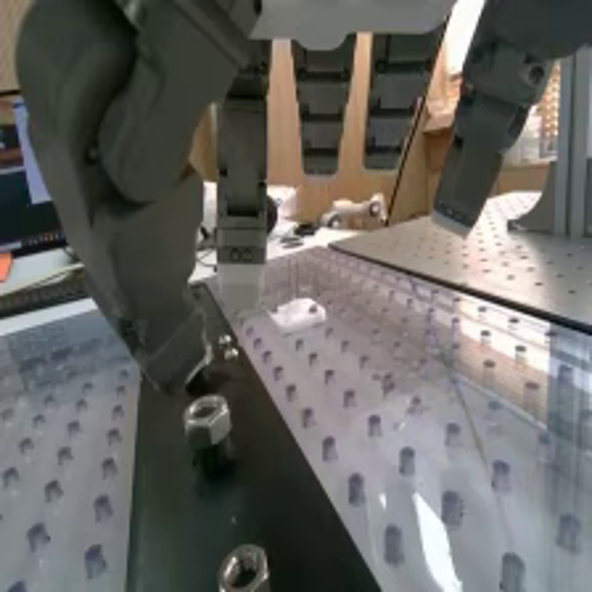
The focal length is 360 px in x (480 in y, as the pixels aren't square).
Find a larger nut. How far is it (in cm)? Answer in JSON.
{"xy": [207, 421], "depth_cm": 14.8}
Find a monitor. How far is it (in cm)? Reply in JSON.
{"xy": [30, 220], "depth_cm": 96.1}
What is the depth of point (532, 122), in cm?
254.8
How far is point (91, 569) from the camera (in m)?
0.131
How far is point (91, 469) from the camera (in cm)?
18.0
